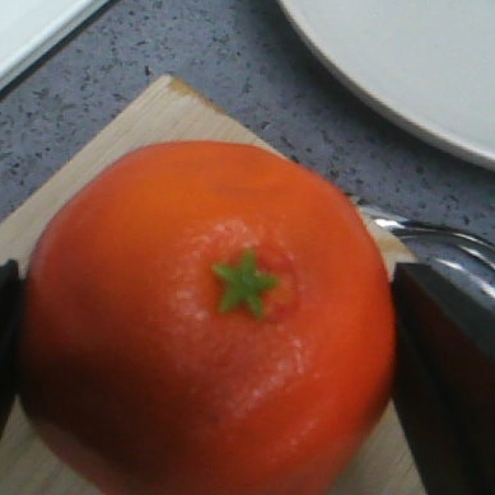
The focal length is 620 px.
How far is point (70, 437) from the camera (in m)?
0.094
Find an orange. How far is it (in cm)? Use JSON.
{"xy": [208, 311], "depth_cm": 8.9}
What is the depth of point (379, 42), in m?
0.205
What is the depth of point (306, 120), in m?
0.191
